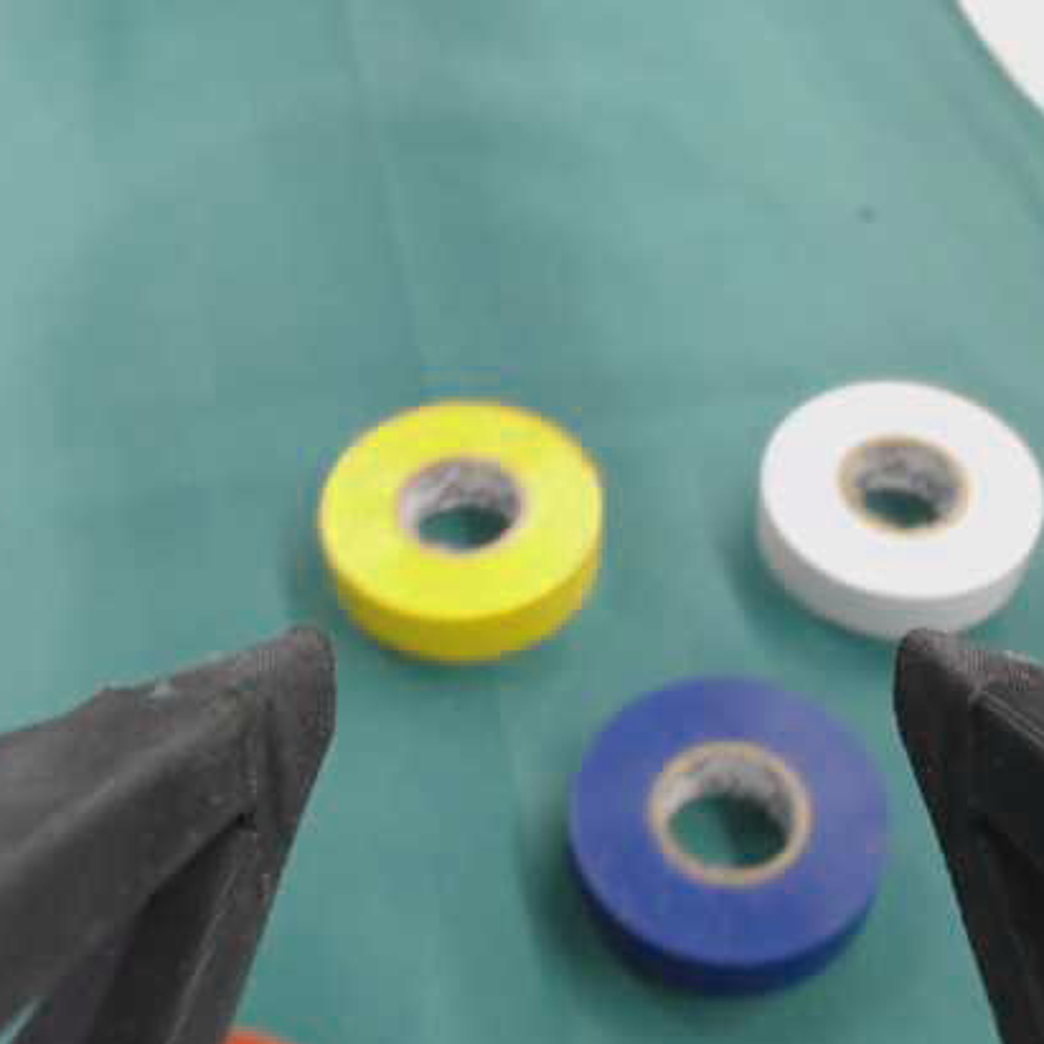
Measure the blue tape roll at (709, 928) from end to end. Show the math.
Actual span ≈ 7.3 cm
Endpoints: (570, 835), (885, 835)
Apparent span = 885 − 570 = 315 px
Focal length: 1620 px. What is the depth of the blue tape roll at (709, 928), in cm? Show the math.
Depth = focal length × actual span ÷ apparent span = 1620 × 7.3 ÷ 315 = 37.5 cm
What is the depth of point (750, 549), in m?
0.451
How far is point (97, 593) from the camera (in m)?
0.437
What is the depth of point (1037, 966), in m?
0.133
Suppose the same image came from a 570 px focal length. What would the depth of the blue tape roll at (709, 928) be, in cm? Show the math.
Depth = focal length × actual span ÷ apparent span = 570 × 7.3 ÷ 315 = 13.2 cm
